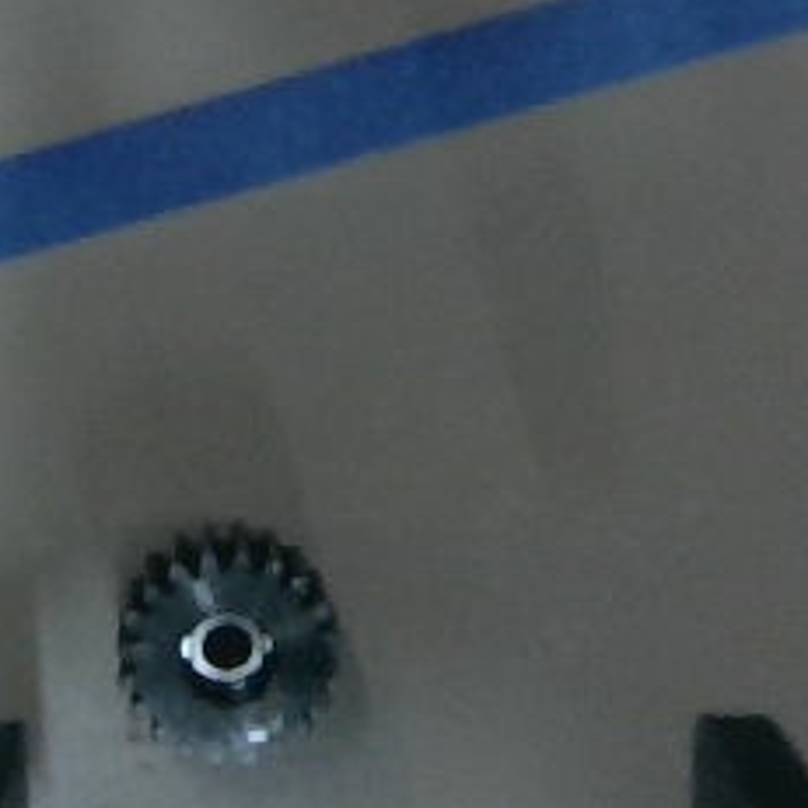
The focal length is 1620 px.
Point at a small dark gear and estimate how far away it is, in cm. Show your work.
Pixel: (225, 627)
Edge pixels: (229, 529), (229, 760)
Size in the image = 760 − 529 = 231 px
Real size ≈ 2.6 cm
Depth = focal length × real size / size in the image = 1620 × 2.6 / 231 = 18.2 cm
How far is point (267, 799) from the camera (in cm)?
18.2
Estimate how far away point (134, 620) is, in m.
0.18
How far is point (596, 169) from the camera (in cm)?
17.6
